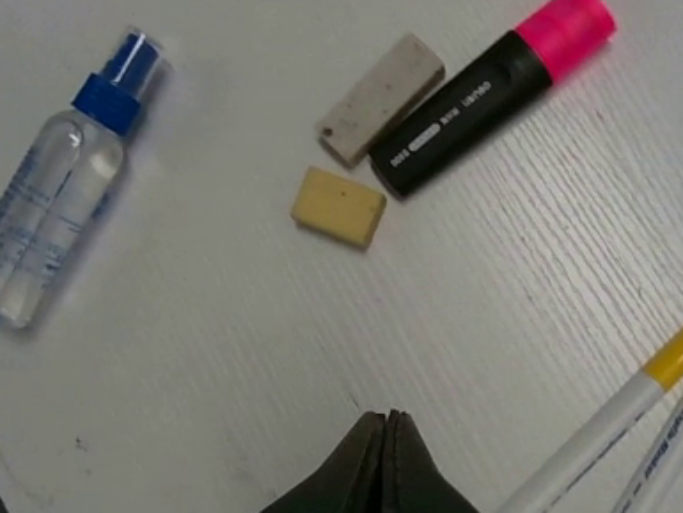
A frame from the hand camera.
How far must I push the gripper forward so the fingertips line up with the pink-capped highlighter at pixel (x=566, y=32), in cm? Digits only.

17.9

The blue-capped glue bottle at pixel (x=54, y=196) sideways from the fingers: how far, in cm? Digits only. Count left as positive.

13.7

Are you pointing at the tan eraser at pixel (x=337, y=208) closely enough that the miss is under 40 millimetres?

no

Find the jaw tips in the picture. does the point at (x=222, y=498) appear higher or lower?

lower

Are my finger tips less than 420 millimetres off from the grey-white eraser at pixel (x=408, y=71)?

yes

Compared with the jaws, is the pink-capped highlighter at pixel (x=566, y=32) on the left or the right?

right

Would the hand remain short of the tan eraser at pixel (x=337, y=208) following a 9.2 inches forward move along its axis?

no

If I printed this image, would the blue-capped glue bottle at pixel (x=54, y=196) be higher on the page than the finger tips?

yes

